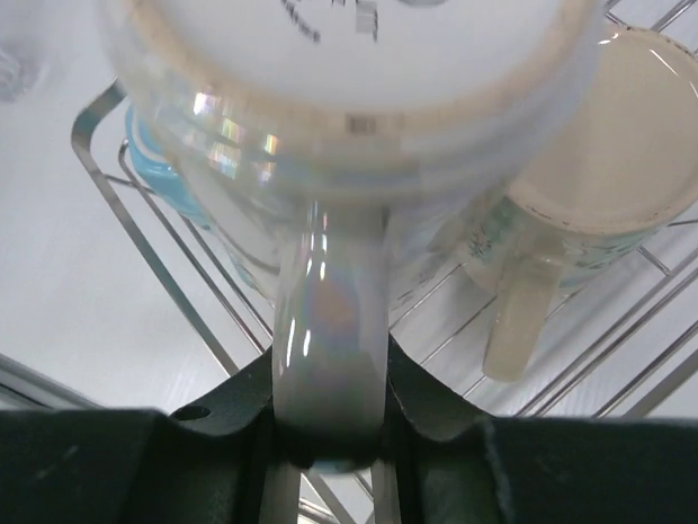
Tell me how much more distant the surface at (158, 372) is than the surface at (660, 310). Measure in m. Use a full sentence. With the surface at (660, 310) set to zero depth, the surface at (158, 372) sits at 0.057 metres.
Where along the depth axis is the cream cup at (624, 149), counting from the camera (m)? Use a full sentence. Measured from the camera, the cream cup at (624, 149) is 0.139 metres away.
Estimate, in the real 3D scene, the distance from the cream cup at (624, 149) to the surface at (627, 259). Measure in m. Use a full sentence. The distance of the cream cup at (624, 149) from the surface at (627, 259) is about 0.177 metres.
